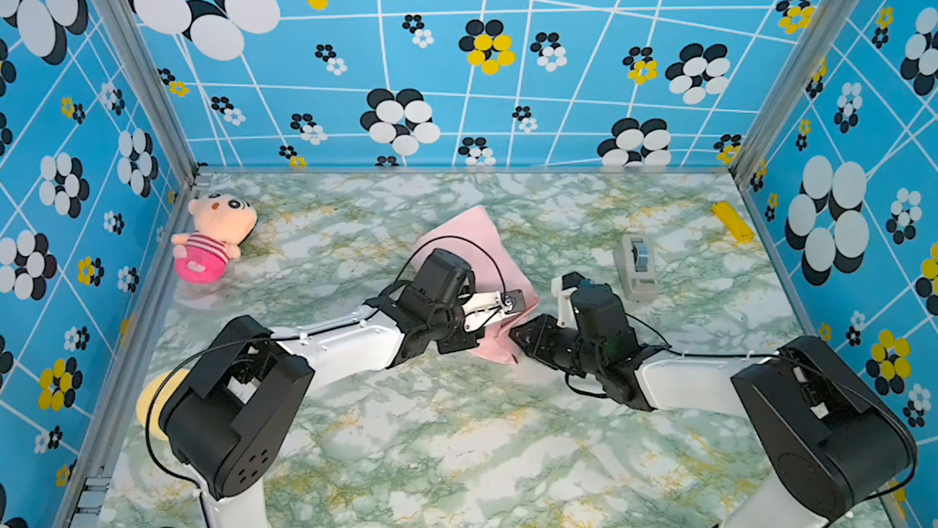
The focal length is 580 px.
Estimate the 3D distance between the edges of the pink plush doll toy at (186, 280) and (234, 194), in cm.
17.6
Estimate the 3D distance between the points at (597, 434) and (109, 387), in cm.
80.5
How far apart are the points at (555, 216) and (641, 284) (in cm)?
22.5
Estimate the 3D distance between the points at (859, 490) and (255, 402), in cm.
48.9
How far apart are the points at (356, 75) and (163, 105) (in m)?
0.380
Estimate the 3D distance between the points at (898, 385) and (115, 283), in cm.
126.9
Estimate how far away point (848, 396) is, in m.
0.490
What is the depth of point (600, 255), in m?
1.096
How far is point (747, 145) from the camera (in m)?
1.196
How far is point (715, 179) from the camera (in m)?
1.218
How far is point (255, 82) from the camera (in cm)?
110.7
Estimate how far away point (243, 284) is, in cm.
105.5
